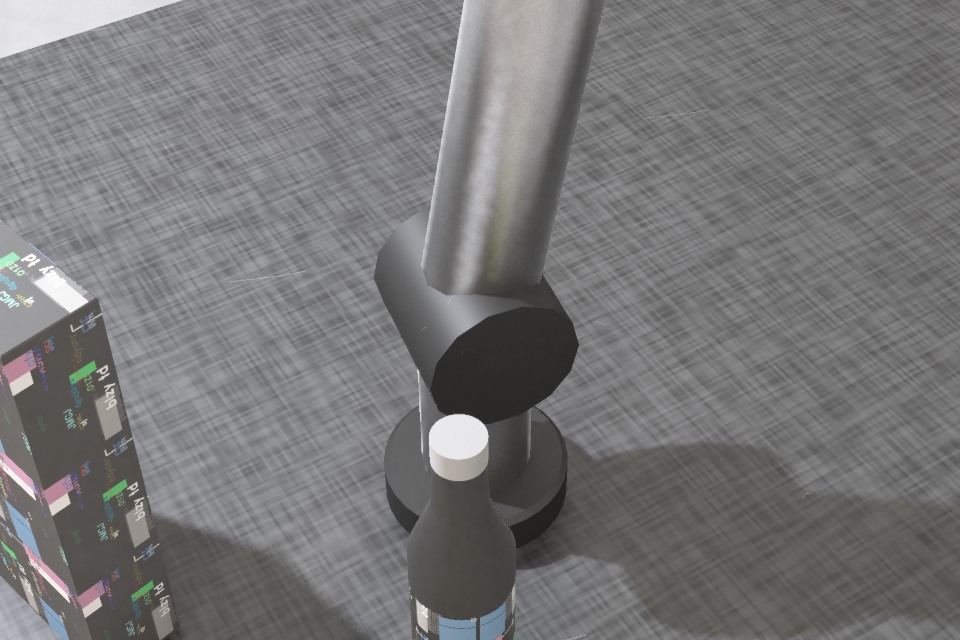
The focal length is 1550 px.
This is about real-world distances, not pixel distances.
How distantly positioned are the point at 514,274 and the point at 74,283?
0.243m

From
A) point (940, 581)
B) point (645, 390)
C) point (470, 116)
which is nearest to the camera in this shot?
point (470, 116)

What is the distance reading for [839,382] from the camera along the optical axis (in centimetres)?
112.2

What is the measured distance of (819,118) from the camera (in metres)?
1.341

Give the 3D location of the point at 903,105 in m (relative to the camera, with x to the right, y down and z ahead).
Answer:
(0.369, -0.187, 1.353)

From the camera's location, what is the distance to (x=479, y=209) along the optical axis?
2.773ft

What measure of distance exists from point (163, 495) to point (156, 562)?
13.3 centimetres

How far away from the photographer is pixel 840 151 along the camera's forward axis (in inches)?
51.53

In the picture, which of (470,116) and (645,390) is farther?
(645,390)

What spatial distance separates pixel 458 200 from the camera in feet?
2.786

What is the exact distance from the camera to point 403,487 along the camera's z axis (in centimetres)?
101.1

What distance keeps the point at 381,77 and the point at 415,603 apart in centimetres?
64.9

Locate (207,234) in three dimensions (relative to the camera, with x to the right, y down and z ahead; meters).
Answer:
(-0.217, -0.068, 1.240)

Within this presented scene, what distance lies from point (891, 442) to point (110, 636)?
1.770 feet

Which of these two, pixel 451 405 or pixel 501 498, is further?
pixel 501 498

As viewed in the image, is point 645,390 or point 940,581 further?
point 645,390

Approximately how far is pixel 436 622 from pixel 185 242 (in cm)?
49.1

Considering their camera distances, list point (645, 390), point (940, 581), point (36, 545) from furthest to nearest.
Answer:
point (645, 390)
point (940, 581)
point (36, 545)

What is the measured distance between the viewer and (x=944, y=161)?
1.299 metres

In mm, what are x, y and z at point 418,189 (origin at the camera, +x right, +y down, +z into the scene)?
(-51, -107, 1277)

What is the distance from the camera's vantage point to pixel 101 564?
0.885 meters

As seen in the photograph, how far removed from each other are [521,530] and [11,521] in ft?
1.035

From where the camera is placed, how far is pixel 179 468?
42.08 inches
